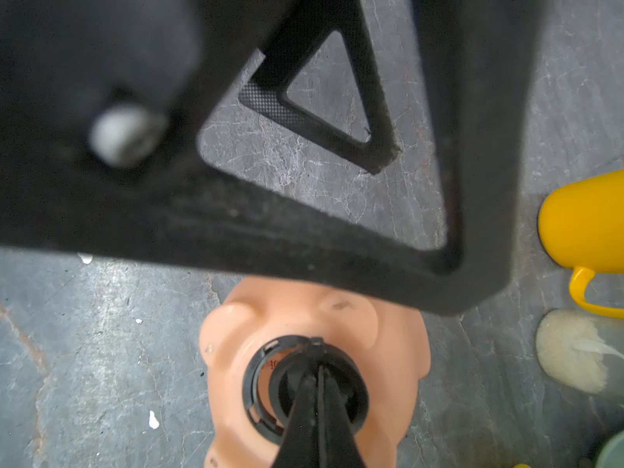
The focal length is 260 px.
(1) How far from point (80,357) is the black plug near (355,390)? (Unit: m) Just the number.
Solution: 0.195
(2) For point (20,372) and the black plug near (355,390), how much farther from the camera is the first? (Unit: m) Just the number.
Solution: 0.080
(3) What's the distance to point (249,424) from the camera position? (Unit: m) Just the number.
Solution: 0.112
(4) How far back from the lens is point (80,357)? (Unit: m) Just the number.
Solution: 0.180
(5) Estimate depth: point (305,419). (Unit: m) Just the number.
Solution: 0.070
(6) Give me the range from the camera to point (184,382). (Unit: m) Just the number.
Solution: 0.189
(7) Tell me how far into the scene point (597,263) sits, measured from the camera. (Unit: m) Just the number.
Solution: 0.216
